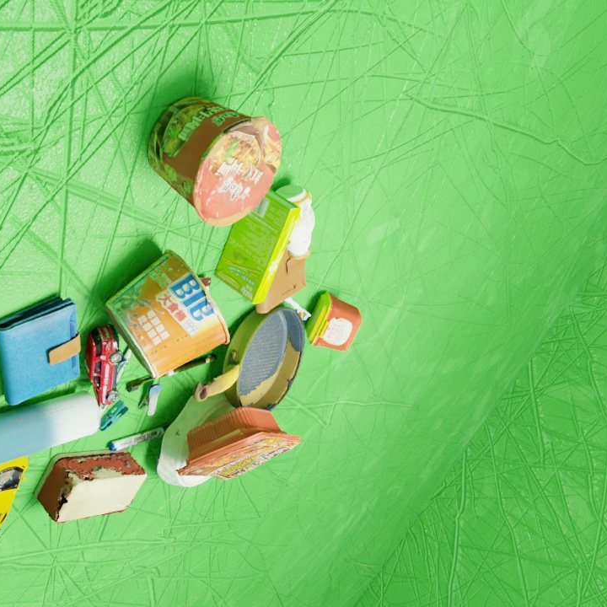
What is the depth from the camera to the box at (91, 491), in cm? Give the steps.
Edge pixels: (35, 494), (146, 473)
Physical span across the line of sight ≈ 17.4 cm
Apparent span = √((146 - 35)² + (494 - 473)²) = 113 px
Focal length ≈ 770 px
Distance from the camera = focal length × physical span / apparent span = 770 × 17.4 / 113 = 118.6 cm
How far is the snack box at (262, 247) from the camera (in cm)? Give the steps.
Edge pixels: (279, 195), (237, 292)
Physical span across the line of sight ≈ 15.3 cm
Apparent span = √((279 - 237)² + (292 - 195)²) = 106 px
Distance from the camera = focal length × physical span / apparent span = 770 × 15.3 / 106 = 111.1 cm
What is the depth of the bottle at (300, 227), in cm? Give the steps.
Edge pixels: (291, 184), (305, 257)
Physical span across the line of sight ≈ 11.2 cm
Apparent span = √((305 - 291)² + (257 - 184)²) = 74 px
Distance from the camera = focal length × physical span / apparent span = 770 × 11.2 / 74 = 116.5 cm
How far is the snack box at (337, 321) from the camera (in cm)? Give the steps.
Edge pixels: (332, 294), (311, 345)
Physical span across the line of sight ≈ 10.0 cm
Apparent span = √((332 - 311)² + (345 - 294)²) = 55 px
Distance from the camera = focal length × physical span / apparent span = 770 × 10.0 / 55 = 140.0 cm
